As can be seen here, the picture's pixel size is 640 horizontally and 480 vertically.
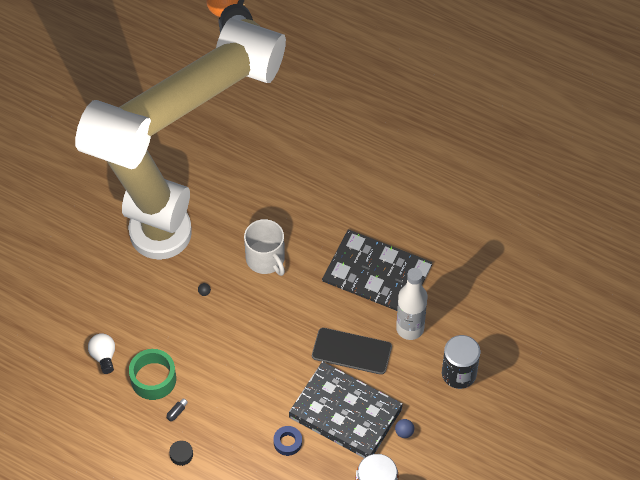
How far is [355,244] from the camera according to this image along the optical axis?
13.178ft

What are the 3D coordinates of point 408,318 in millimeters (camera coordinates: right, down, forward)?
(185, 164, 3827)

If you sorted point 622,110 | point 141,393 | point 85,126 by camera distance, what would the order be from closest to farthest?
point 85,126 → point 141,393 → point 622,110

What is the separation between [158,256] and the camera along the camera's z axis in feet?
13.106

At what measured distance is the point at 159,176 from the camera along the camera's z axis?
12.345 feet

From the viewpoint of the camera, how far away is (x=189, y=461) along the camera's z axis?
3.759 metres

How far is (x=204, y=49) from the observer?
430.0 centimetres

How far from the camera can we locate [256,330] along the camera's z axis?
12.861 feet

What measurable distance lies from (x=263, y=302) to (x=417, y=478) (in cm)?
52.1

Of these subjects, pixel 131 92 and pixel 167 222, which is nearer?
pixel 167 222

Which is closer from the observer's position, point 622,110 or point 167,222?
point 167,222

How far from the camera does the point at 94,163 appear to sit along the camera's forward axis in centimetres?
413.8

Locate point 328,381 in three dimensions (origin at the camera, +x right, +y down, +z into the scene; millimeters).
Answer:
(18, 295, 3822)

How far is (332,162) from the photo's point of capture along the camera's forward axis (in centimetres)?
413.9

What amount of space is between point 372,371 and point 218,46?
29.92 inches

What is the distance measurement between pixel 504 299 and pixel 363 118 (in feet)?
1.837

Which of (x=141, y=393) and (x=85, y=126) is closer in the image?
(x=85, y=126)

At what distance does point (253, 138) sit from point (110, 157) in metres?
0.733

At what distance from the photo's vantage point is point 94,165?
413.5 centimetres

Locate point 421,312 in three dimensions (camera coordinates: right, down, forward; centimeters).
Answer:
(21.1, 15.1, 381.5)

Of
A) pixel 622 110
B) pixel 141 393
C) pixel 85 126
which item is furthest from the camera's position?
pixel 622 110

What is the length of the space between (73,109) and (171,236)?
1.432ft

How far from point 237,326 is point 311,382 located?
8.68 inches
